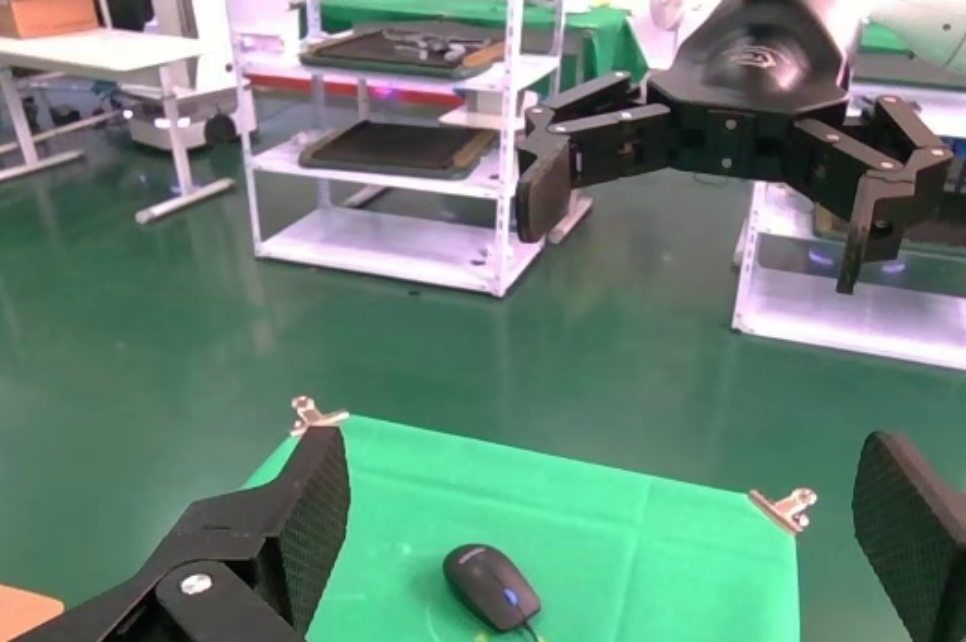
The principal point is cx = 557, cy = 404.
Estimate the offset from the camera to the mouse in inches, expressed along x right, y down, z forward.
[-2.4, 6.2, 27.8]
